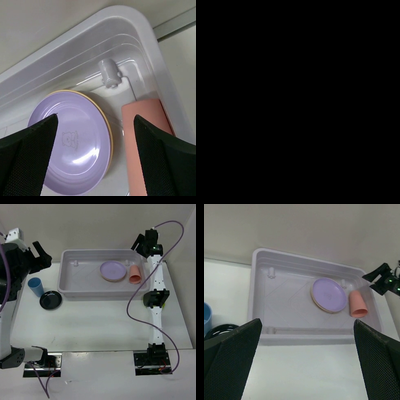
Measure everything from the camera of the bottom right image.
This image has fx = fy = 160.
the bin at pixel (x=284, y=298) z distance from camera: 75 centimetres
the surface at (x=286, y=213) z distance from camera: 57 centimetres
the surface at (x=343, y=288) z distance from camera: 90 centimetres
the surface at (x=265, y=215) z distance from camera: 57 centimetres
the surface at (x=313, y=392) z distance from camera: 60 centimetres
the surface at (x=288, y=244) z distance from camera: 70 centimetres
